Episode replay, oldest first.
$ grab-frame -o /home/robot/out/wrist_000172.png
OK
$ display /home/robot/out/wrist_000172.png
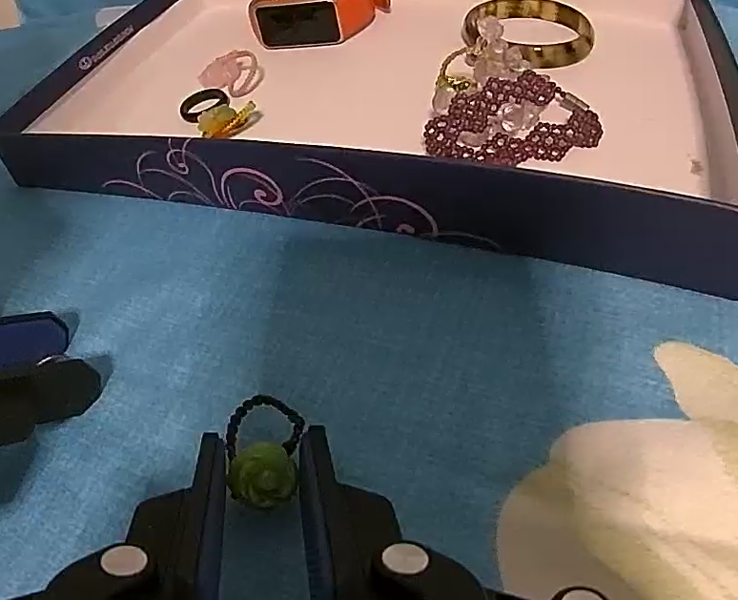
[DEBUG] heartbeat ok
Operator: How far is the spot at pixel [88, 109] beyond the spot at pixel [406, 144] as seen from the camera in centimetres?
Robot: The difference in camera distance, the spot at pixel [88, 109] minus the spot at pixel [406, 144], is 5 centimetres.
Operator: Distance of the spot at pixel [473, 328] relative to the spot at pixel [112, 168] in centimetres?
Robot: Straight-line distance, the spot at pixel [112, 168] to the spot at pixel [473, 328]: 14 centimetres.
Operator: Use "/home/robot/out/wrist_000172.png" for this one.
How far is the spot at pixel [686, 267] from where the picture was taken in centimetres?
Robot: The spot at pixel [686, 267] sits 14 centimetres from the camera.
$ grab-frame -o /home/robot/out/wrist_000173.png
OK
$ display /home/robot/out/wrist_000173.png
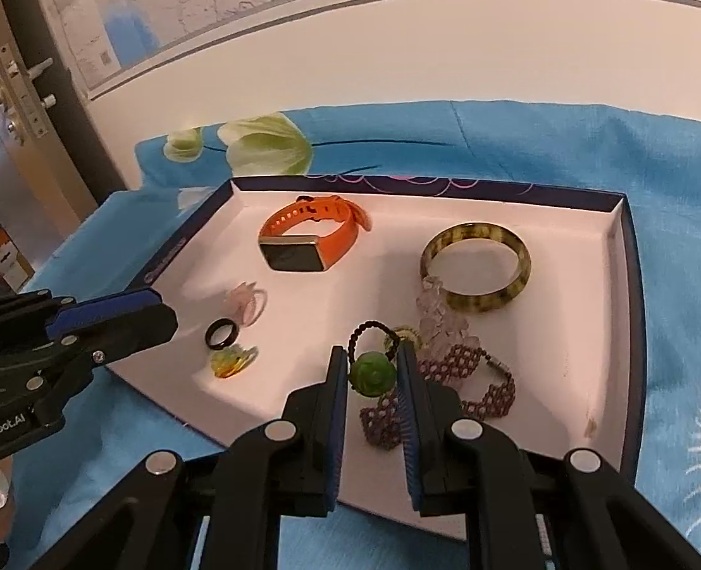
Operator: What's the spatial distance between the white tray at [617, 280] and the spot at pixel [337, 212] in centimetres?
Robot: The real-world distance between the white tray at [617, 280] and the spot at pixel [337, 212] is approximately 18 centimetres.
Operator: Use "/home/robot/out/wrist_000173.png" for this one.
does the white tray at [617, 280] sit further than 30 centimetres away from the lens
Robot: No.
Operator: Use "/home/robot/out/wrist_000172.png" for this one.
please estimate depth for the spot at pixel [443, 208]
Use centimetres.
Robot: From where the picture was taken, the spot at pixel [443, 208] is about 16 centimetres away.
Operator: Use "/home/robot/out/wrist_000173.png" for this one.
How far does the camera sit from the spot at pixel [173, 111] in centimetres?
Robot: The spot at pixel [173, 111] sits 43 centimetres from the camera.
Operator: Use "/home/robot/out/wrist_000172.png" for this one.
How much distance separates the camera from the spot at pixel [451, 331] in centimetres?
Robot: Looking through the camera, the spot at pixel [451, 331] is about 15 centimetres away.
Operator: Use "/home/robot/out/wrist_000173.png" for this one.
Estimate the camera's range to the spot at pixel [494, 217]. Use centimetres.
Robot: Along the camera's viewing axis, the spot at pixel [494, 217] is 22 centimetres out.
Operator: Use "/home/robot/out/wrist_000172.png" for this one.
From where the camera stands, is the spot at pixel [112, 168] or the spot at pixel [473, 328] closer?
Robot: The spot at pixel [112, 168] and the spot at pixel [473, 328] differ in depth, and the closer of them is the spot at pixel [473, 328].
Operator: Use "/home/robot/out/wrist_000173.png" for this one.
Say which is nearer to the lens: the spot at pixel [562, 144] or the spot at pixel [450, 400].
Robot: In the depth comparison of the spot at pixel [562, 144] and the spot at pixel [450, 400], the closer one is the spot at pixel [450, 400].
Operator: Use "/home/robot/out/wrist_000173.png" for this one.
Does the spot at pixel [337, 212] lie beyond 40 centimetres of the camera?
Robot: No.
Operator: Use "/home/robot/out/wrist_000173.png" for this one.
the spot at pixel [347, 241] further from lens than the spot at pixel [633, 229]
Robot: Yes.
